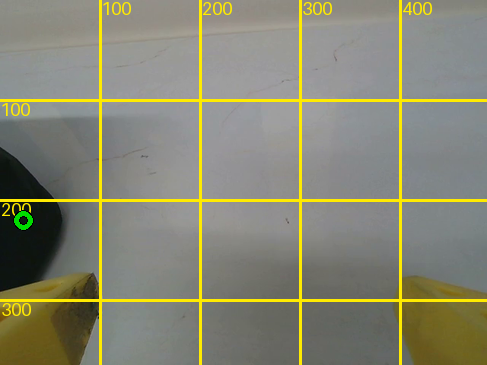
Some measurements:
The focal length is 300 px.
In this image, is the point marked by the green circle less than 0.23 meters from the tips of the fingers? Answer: yes
